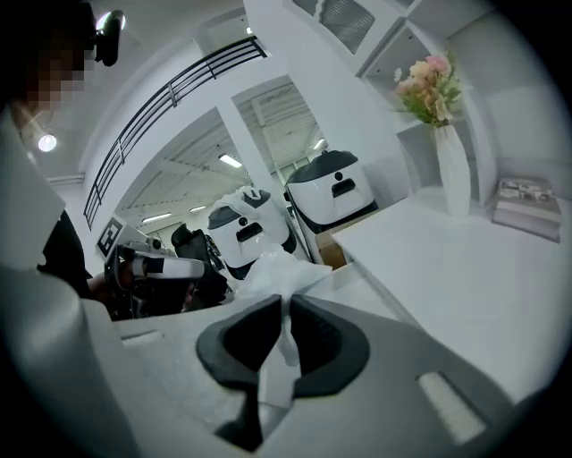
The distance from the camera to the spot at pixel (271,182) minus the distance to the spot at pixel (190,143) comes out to -0.32 metres.
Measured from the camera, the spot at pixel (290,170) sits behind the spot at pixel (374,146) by 3.93 metres.
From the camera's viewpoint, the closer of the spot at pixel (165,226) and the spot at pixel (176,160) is the spot at pixel (176,160).
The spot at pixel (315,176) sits 0.78 metres from the camera.
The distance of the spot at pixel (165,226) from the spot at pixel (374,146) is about 6.71 metres.
